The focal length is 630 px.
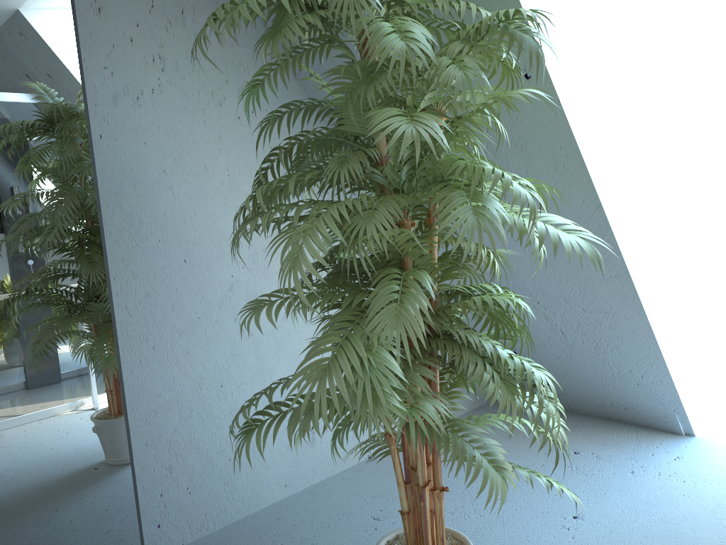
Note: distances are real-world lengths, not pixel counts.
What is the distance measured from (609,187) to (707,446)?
1418 mm

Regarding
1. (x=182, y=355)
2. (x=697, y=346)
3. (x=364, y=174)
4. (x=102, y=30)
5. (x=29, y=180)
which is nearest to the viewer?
(x=364, y=174)

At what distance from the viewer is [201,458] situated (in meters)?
2.45

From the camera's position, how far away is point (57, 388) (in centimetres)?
209

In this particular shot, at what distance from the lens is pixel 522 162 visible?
2.35 meters

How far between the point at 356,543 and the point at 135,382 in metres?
1.00

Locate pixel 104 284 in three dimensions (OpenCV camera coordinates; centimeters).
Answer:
(-90, 4, 219)

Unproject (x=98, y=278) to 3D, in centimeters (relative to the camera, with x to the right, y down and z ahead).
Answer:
(-91, 2, 217)

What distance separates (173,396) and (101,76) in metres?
1.17

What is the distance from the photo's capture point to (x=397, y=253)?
5.21 feet

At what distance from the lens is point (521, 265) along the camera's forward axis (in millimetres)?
2797

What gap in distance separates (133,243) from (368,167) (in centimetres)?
107

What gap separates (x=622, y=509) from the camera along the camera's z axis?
2.40m

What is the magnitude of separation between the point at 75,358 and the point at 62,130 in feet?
2.50

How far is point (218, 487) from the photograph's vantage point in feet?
8.21

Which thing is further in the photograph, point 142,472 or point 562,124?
point 142,472

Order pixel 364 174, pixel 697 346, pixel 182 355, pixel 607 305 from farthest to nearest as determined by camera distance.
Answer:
1. pixel 697 346
2. pixel 607 305
3. pixel 182 355
4. pixel 364 174

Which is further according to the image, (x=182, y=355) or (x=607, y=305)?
(x=607, y=305)

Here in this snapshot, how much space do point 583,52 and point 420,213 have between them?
895 millimetres

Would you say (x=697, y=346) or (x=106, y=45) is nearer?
(x=106, y=45)

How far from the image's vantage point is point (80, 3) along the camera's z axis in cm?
210

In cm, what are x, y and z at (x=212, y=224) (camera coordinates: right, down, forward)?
(-59, -19, 245)

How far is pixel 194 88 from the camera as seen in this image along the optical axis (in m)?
2.39
